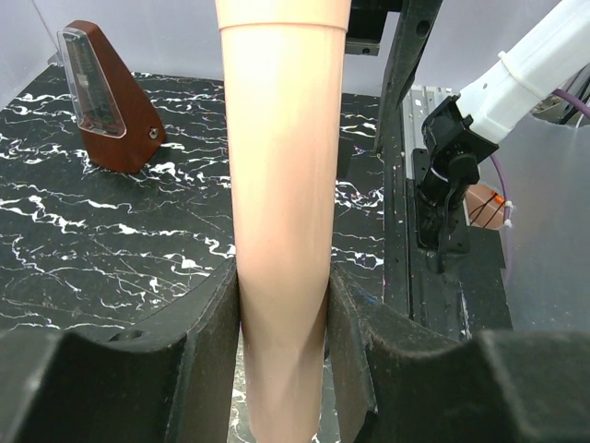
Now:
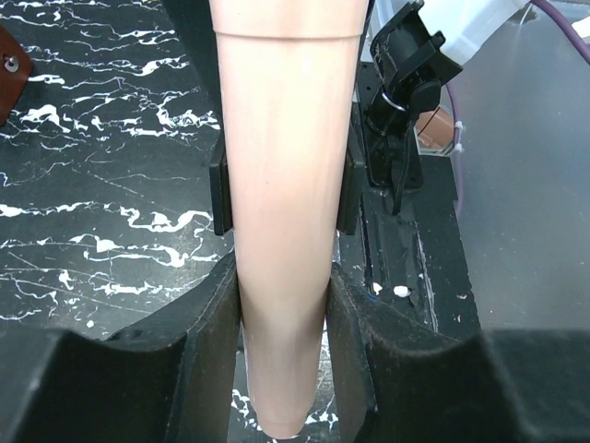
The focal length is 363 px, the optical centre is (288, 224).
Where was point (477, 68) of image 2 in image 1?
[534, 161]
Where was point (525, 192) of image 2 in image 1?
[582, 270]
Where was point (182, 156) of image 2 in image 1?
hidden
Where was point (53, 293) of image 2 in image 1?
[142, 293]
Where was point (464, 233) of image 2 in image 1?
[511, 300]
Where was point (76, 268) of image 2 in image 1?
[163, 277]
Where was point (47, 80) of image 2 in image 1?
[173, 146]
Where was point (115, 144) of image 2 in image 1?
[211, 192]
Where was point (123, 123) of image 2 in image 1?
[220, 178]
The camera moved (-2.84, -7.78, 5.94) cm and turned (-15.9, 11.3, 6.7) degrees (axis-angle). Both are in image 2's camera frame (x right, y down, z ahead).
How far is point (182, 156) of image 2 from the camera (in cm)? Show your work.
Match in image 1: hidden, so can't triangulate
Depth by eye ≈ 43.0 cm
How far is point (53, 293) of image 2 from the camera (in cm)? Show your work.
Match in image 1: (142, 293)
Lens distortion: small
With the camera's turn undone = (142, 293) rotated by (15.9, -11.3, -6.7) degrees = (59, 215)
Parallax in y = 215 - 293 = -78 px
Pixels from centre = 215 - 224 = -9 px
Depth = (focal length · move down - pixels from centre · move ahead) / parallax = (363 · (-7.78) - (-9) · 5.94) / (-78) = (-2824.14 - (-53.46)) / (-78) = -2770.68 / (-78) = 35.5 cm
